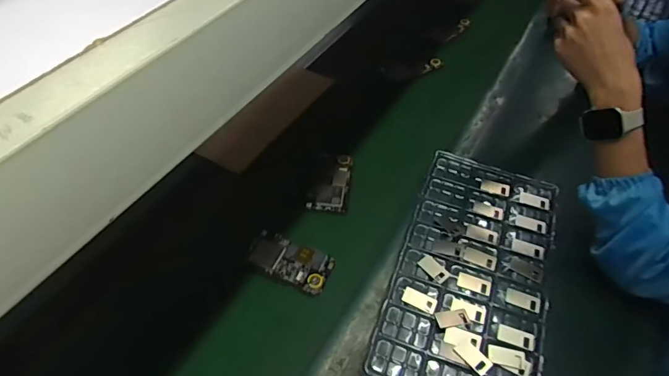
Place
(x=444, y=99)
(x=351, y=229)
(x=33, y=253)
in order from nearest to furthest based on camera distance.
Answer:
1. (x=33, y=253)
2. (x=351, y=229)
3. (x=444, y=99)

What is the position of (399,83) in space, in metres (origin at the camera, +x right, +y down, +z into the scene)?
(0.132, -0.212, 0.927)

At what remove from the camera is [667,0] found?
95.0 cm

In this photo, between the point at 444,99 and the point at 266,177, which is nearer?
the point at 266,177

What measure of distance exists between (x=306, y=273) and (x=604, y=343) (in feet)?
1.66

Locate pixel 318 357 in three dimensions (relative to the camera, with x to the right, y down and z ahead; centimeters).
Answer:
(-2.0, 20.6, 55.3)

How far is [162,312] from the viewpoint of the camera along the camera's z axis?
0.62m

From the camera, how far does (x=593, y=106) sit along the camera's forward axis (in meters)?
0.54

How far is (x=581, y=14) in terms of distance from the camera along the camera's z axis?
0.54 metres

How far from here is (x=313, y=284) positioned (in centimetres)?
61.4

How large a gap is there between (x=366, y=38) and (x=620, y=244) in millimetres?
596

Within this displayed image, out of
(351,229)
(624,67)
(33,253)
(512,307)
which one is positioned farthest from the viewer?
(351,229)

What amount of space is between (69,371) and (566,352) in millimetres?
776

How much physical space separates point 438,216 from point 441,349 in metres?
0.20

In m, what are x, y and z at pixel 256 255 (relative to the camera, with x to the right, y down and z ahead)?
(-0.111, 0.095, 0.644)

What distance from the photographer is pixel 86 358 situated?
0.59 meters

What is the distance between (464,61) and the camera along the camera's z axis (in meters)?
0.94

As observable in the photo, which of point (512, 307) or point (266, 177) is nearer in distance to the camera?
point (512, 307)

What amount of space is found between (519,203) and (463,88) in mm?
329

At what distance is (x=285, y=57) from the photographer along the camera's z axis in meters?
0.24

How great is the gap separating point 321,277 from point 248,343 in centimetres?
12.6

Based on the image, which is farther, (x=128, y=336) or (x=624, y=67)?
(x=128, y=336)

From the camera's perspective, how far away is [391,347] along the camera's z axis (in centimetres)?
55.9
